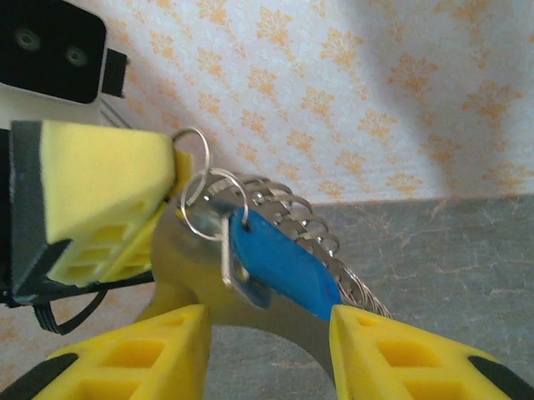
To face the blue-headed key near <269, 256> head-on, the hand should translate 0 mm to the left and 21 mm up.
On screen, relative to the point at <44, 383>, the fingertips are higher.
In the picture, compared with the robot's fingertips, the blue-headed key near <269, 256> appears higher.
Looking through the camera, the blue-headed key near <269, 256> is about 86 mm away.
